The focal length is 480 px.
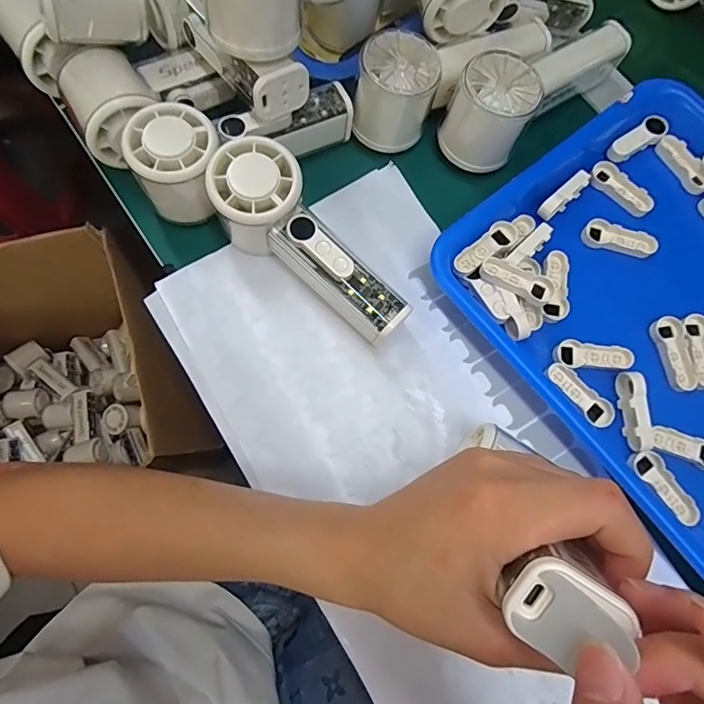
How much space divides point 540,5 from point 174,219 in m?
0.311

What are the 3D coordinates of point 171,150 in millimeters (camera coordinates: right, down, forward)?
(-111, -123, 292)

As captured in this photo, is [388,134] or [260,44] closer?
[260,44]

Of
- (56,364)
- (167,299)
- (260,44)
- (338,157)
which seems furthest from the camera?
(56,364)

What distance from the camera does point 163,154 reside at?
29.2cm

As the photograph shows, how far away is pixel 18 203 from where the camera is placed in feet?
3.429

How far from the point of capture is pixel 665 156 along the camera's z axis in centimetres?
36.4

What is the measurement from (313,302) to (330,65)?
0.578 ft

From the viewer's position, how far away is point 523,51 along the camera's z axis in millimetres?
350

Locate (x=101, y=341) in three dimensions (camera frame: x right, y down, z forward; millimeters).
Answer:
(-523, -22, 1000)

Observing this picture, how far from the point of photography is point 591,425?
1.016ft

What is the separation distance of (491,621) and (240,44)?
327 millimetres

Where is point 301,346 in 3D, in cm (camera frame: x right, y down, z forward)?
(-3.5, -0.3, 32.5)

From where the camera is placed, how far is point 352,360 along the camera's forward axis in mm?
323

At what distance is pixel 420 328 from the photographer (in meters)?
0.331

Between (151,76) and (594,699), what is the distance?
0.405 metres

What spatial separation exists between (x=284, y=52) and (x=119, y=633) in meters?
0.431

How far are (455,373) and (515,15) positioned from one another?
26.8 centimetres

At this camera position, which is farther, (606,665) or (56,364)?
(56,364)

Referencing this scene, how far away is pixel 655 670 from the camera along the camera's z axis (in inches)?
5.43

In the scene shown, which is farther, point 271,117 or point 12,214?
point 12,214

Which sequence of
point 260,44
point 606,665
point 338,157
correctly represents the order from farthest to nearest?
point 338,157
point 260,44
point 606,665

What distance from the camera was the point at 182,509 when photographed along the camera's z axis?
0.240 metres
